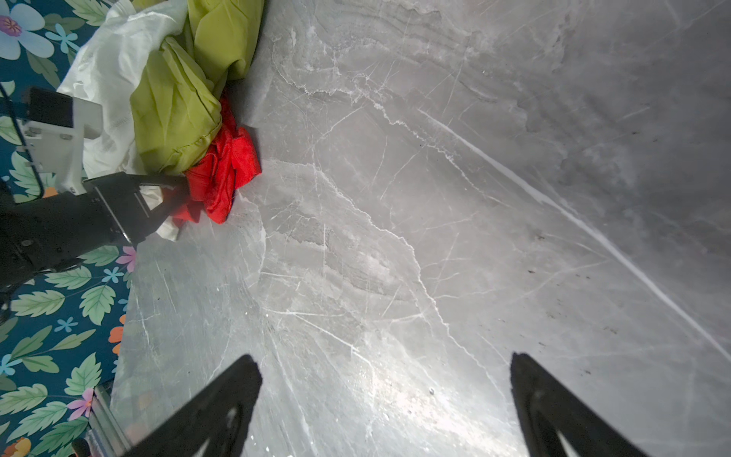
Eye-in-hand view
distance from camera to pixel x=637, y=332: 0.145m
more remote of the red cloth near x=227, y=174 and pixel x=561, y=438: The red cloth near x=227, y=174
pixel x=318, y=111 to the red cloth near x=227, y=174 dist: 0.149m
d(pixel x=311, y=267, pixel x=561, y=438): 0.236m
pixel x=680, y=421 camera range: 0.134m
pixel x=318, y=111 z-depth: 0.285m
